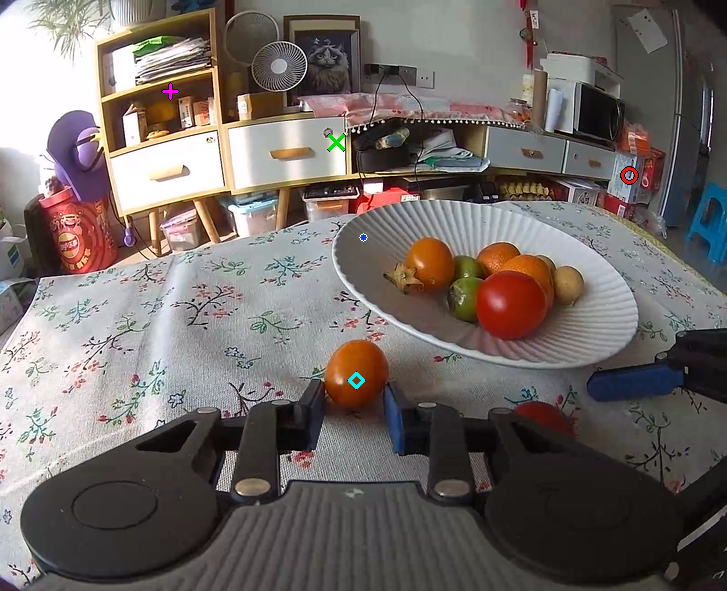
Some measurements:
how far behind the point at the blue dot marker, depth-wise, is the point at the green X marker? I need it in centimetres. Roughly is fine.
roughly 72cm
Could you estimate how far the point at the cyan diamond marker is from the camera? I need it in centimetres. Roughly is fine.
roughly 14cm
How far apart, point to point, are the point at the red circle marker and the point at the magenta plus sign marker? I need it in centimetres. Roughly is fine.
roughly 206cm
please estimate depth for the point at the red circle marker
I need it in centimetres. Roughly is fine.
roughly 120cm
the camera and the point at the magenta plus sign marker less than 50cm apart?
no
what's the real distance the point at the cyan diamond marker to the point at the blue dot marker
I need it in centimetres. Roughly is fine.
roughly 12cm
